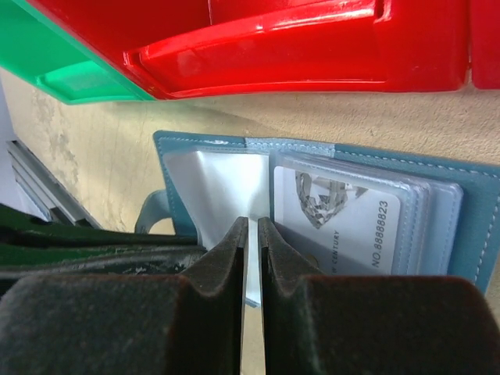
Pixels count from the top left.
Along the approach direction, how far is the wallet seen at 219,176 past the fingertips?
roughly 0.7in
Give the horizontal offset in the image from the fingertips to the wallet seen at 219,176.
0.6in to the left
